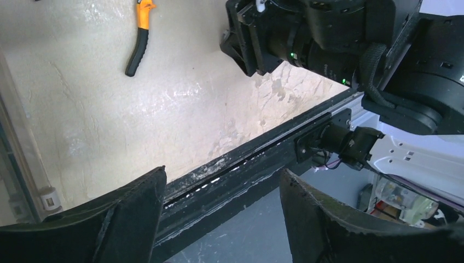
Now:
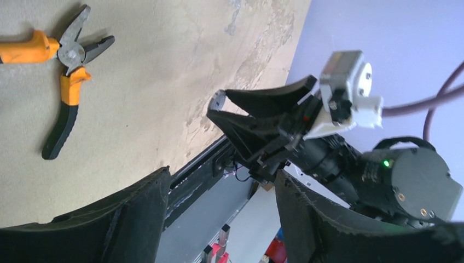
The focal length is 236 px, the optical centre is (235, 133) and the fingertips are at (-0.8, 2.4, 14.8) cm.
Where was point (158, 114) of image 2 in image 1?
[223, 64]
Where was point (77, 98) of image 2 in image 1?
[147, 23]
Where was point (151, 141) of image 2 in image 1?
[218, 93]
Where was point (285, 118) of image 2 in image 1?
out of view
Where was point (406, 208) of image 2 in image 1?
out of view
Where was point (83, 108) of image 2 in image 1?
[154, 40]
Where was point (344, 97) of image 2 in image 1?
out of view
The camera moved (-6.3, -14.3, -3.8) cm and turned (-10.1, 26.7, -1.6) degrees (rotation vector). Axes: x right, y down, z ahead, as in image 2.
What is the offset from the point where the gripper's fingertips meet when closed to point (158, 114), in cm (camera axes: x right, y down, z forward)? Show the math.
In image 1: (223, 64)
Lens distortion: small
Without the rotation = (223, 64) rotated by (10.1, -26.7, 1.6) degrees = (98, -2)
Parallax in y = -2 - 114 = -116 px
Pixels from centre = -2 - 133 = -135 px
Depth = (focal length * move down - pixels from centre * move ahead) / parallax = (236 * (-14.3) - (-135) * (-3.8)) / (-116) = (-3374.8 - 513) / (-116) = -3887.8 / (-116) = 33.5 cm
Right of the camera = (x - centre x) * depth / focal length = (158 - 235) * 33.5 / 236 = -10.9 cm
Down from the camera = (y - centre y) * depth / focal length = (114 - 133) * 33.5 / 236 = -2.7 cm
From the fingertips = (right, down, depth) - fingertips = (-10.9, -2.7, 33.5) - (-0.8, 2.4, 14.8) = (-10.1, -5.1, 18.7) cm
Is that point where the fingertips would close? no
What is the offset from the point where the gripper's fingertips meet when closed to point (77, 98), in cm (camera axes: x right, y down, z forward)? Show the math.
In image 1: (147, 23)
Lens distortion: small
Without the rotation = (147, 23) rotated by (10.1, -26.7, 1.6) degrees = (-42, -101)
Parallax in y = -101 - 98 = -199 px
Pixels from centre = -101 - 133 = -234 px
Depth = (focal length * move down - pixels from centre * move ahead) / parallax = (236 * (-14.3) - (-234) * (-3.8)) / (-199) = (-3374.8 - 889.2) / (-199) = -4264 / (-199) = 21.4 cm
Right of the camera: about -14.5 cm
Down from the camera: about -3.2 cm
From the fingertips = (right, down, depth) - fingertips = (-14.5, -3.2, 21.4) - (-0.8, 2.4, 14.8) = (-13.7, -5.6, 6.6) cm
Is that point where the fingertips would close? no
